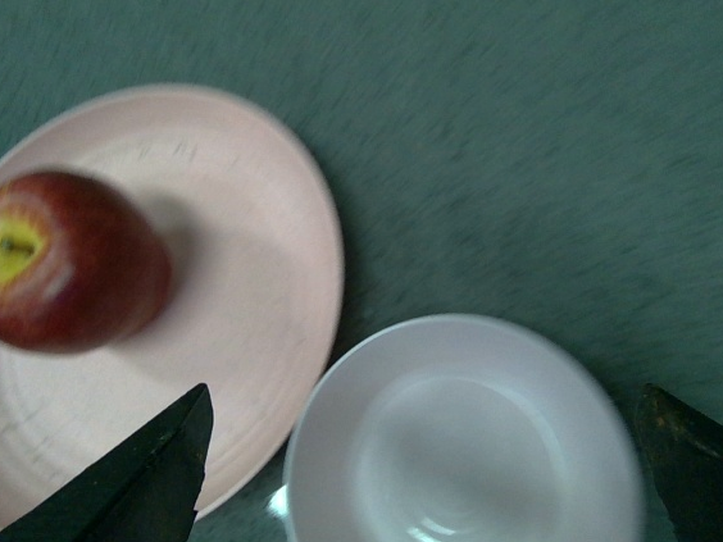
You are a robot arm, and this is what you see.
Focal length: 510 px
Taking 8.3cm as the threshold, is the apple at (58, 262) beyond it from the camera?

yes

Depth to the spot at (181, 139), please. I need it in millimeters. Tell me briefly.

The z-distance from the camera to the spot at (181, 139) is 289mm.

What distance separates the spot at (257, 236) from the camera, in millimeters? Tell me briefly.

Relative to the camera, the spot at (257, 236) sits at a depth of 269mm.

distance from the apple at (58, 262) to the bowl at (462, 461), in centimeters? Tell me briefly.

Measured point to point, the apple at (58, 262) and the bowl at (462, 461) are 18.3cm apart.

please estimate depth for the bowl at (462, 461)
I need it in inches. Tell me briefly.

The bowl at (462, 461) lies at roughly 8.6in from the camera.

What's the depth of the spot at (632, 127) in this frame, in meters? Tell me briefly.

The depth of the spot at (632, 127) is 0.249m.

